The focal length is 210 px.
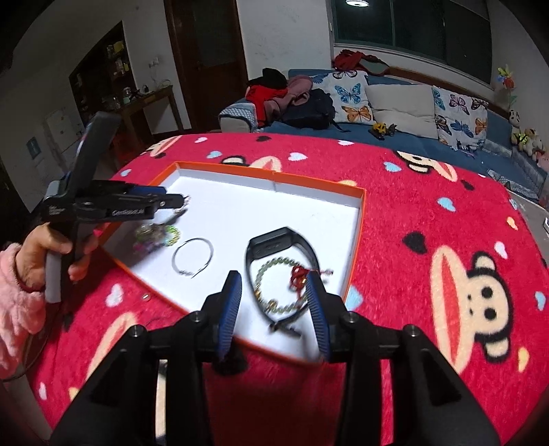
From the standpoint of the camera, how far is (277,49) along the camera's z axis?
4.640ft

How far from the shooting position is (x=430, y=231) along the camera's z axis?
206mm

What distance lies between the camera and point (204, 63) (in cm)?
177.2

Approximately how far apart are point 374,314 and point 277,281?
0.10 meters

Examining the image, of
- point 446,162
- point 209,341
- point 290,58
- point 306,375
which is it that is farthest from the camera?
point 290,58

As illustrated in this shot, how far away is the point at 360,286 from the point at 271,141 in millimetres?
326

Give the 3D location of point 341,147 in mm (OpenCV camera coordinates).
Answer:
(123, -142, 359)

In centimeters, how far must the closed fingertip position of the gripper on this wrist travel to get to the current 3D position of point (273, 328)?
4.7

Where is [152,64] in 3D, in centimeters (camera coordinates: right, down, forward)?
(-148.6, -193.2, 166.4)

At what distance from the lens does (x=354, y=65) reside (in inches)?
49.95

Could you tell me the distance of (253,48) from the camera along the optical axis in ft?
4.72

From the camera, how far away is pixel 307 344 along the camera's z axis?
0.14m

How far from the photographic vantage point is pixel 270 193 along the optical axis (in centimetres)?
27.5

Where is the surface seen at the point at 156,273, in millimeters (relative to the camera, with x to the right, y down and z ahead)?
(-133, 56, 204)

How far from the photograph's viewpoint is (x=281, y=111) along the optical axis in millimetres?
1282

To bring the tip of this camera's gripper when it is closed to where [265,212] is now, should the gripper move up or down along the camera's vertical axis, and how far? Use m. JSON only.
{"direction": "up", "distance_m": 0.050}

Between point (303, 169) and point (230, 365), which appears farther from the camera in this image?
point (303, 169)

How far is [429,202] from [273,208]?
0.726ft

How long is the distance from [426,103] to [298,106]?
101.8 centimetres

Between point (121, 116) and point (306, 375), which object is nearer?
point (306, 375)

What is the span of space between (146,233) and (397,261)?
0.30m

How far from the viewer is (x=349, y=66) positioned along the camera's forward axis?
1.29 metres

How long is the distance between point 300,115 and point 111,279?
4.396 ft

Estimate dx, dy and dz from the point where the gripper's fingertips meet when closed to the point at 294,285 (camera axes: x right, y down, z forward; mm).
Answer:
(16, 18, 52)

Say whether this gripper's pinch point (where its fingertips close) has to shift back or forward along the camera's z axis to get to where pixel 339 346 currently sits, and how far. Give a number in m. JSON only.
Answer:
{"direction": "back", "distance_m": 0.063}

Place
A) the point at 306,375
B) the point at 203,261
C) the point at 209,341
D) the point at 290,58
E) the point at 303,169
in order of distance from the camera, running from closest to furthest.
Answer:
the point at 209,341 → the point at 306,375 → the point at 203,261 → the point at 303,169 → the point at 290,58

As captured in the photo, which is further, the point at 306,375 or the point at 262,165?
the point at 262,165
